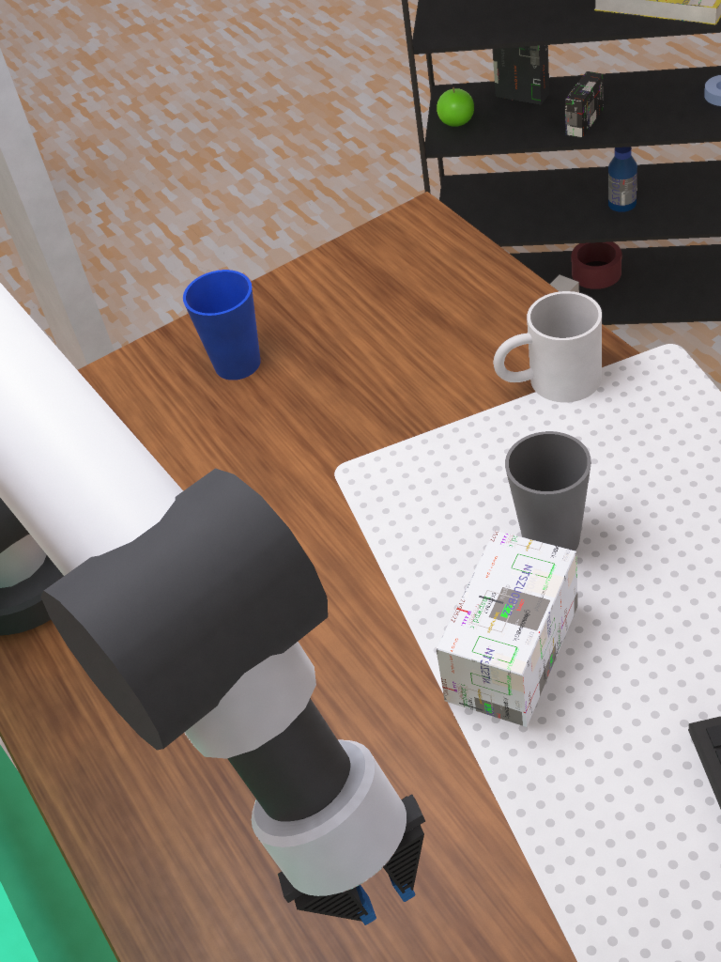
Input: Which has the lower depth value, the box at (509, 628) or the spot at (459, 501)? Answer in a sentence.
Output: Between the spot at (459, 501) and the box at (509, 628), the nearer to the camera turns out to be the box at (509, 628).
Input: Estimate the distance that separates the cup at (549, 473) and the mug at (555, 357). Answer in a sentence.
Output: The Euclidean distance from the cup at (549, 473) to the mug at (555, 357) measures 14.0 centimetres.
Input: I need to know if the cup at (549, 473) is closer than 70 centimetres to the camera. Return a boolean.
Output: False
Input: Compare the depth of the spot at (428, 860) and the mug at (555, 357). Which is farther? Answer in a sentence.
Output: Of the spot at (428, 860) and the mug at (555, 357), the more distant from the viewpoint is the mug at (555, 357).
Input: How far into the scene is the spot at (641, 344), counting from the camera? Answer in a sentence.
Output: In camera coordinates, the spot at (641, 344) has a depth of 243.6 centimetres.
Input: So how far away from us is the spot at (563, 456) in this picture? Answer in a sentence.
Output: From the viewpoint of this photo, the spot at (563, 456) is 105.9 centimetres away.
Input: What's the camera's distance to the spot at (549, 391)? Answer in a sentence.
Output: From the lens, the spot at (549, 391) is about 120.3 centimetres away.
